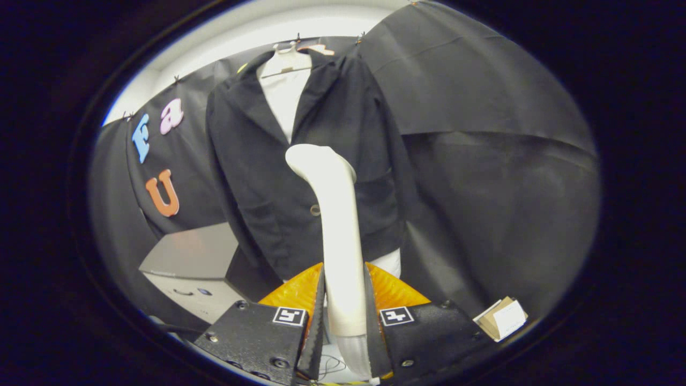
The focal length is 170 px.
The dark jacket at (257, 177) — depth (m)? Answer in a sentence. It's 0.305 meters away.
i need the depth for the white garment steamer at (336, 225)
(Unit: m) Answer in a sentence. It's about 0.129 meters away.
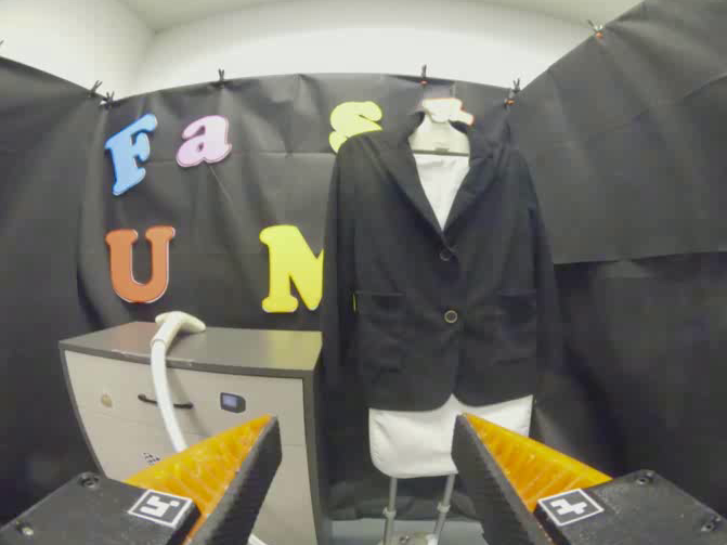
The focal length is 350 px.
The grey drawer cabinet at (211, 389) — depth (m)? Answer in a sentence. It's 0.504 meters away.
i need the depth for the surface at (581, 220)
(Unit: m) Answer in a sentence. It's about 0.826 meters away.
